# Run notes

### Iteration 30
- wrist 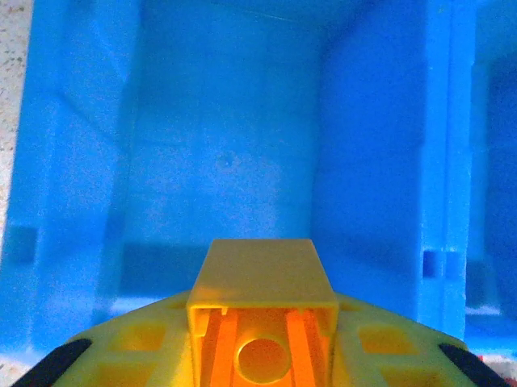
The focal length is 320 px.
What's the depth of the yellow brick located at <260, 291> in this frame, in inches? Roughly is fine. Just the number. 3
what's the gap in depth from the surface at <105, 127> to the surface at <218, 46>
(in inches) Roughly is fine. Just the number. 3
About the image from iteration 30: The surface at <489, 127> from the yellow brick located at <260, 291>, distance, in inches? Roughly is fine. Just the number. 11
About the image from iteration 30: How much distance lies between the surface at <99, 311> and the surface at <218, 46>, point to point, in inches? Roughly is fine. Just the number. 7

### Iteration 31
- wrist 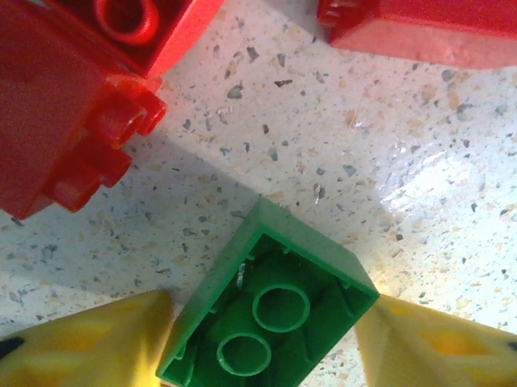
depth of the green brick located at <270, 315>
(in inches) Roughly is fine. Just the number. 3
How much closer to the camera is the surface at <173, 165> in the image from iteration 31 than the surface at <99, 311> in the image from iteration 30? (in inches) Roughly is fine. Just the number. 3
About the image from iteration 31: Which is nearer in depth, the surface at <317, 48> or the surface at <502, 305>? surface at <317, 48>
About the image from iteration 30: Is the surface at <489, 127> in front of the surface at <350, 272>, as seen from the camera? no
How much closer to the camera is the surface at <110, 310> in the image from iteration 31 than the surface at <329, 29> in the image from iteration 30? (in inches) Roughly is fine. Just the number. 6
